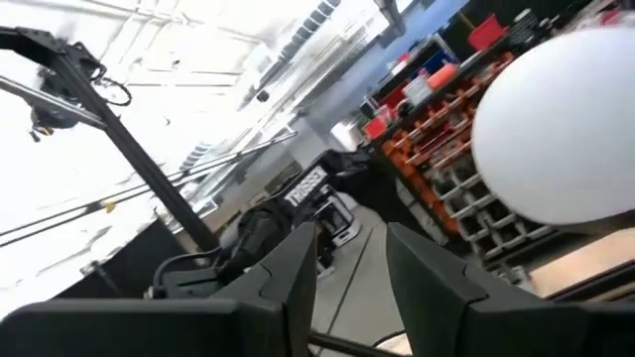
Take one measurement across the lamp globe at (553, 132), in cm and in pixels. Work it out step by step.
Actual size ≈ 17.8 cm
Edges: (553, 38), (553, 224)
Apparent size = 224 − 38 = 186 px
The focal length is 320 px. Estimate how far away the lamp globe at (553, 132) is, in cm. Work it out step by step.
Distance from the camera = focal length × actual size / apparent size = 320 × 17.8 / 186 = 30.6 cm
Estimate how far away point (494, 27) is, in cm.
177.6
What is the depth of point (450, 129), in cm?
205.6
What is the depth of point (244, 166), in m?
5.131
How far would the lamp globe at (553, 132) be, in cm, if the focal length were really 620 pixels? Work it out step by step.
Distance from the camera = focal length × actual size / apparent size = 620 × 17.8 / 186 = 59.3 cm
